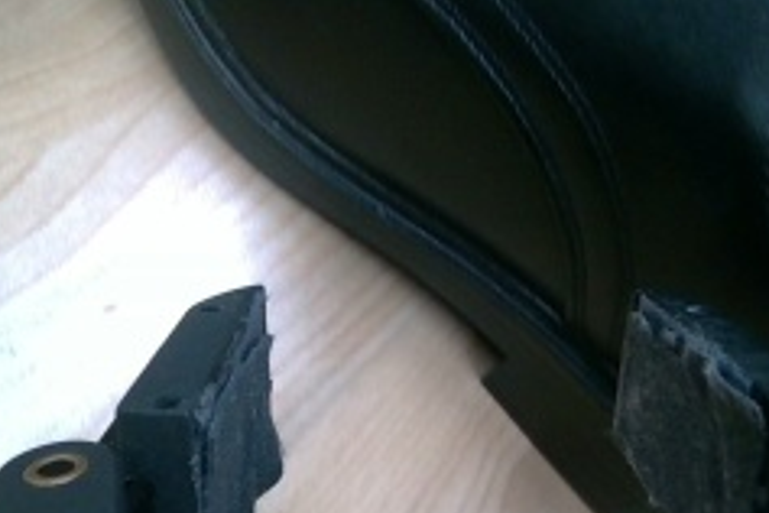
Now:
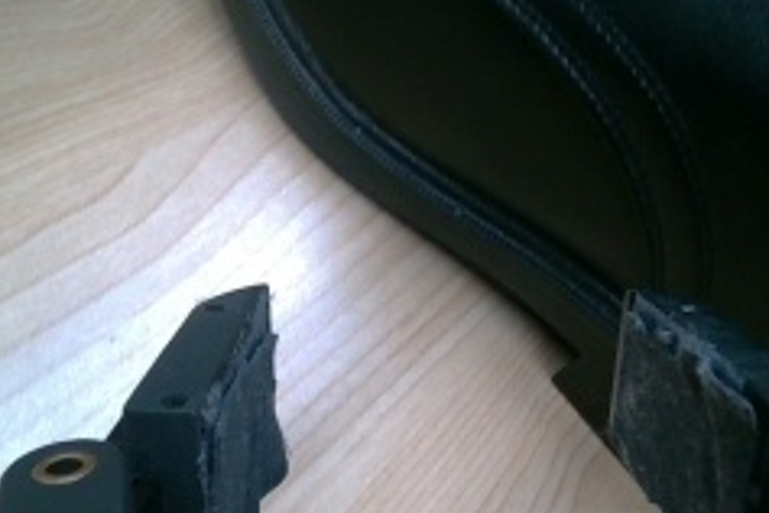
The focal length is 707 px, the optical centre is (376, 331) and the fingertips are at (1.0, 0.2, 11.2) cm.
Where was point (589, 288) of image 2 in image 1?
[514, 290]
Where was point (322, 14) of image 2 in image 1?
[235, 0]
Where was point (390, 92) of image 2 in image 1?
[308, 85]
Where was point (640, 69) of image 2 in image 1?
[559, 71]
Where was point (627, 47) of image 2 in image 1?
[545, 47]
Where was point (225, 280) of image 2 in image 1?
[137, 285]
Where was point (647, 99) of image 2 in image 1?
[566, 102]
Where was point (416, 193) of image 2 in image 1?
[339, 190]
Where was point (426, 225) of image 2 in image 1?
[351, 224]
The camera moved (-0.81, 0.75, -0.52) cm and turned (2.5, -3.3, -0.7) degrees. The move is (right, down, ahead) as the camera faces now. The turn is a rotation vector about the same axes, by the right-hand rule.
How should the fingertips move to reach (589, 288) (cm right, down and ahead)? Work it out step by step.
Same point in image 1: (514, 290)
Lens distortion: small
Without the rotation = (514, 290) rotated by (-2.5, 3.3, 0.7) degrees = (557, 323)
Shift in y = 323 - 288 = 35 px
Pixels from centre = 323 - 331 = -8 px
Depth = (focal length × move down - pixels from centre × move ahead) / shift = (707 × 0.75 - (-8) × (-0.52)) / 35 = (530.25 - 4.16) / 35 = 526.09 / 35 = 15.0 cm
Right of the camera = (x - centre x) × depth / focal length = (589 - 376) × 15.0 / 707 = 4.5 cm
Down from the camera = (y - centre y) × depth / focal length = (288 - 331) × 15.0 / 707 = -0.9 cm
From the fingertips = (right, down, depth) - fingertips = (4.5, -0.9, 15.0) - (1.0, 0.2, 11.2) = (3.5, -1.1, 3.8) cm
Would closing now pinch that exact spot? no
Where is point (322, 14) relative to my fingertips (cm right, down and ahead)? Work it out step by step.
Same point in image 1: (235, 0)
Lens distortion: small
Without the rotation = (235, 0) rotated by (-2.5, 3.3, 0.7) degrees = (283, 38)
Shift in x = 283 - 322 = -39 px
Pixels from centre = 283 - 376 = -93 px
Depth = (focal length × move right - pixels from centre × move ahead) / shift = (707 × (-0.81) - (-93) × (-0.52)) / (-39) = (-572.67 - 48.36) / (-39) = -621.03 / (-39) = 15.9 cm
Right of the camera = (x - centre x) × depth / focal length = (322 - 376) × 15.9 / 707 = -1.2 cm
Down from the camera = (y - centre y) × depth / focal length = (14 - 331) × 15.9 / 707 = -7.1 cm
From the fingertips = (right, down, depth) - fingertips = (-1.2, -7.1, 15.9) - (1.0, 0.2, 11.2) = (-2.2, -7.3, 4.7) cm
Would closing now pinch that exact spot? no
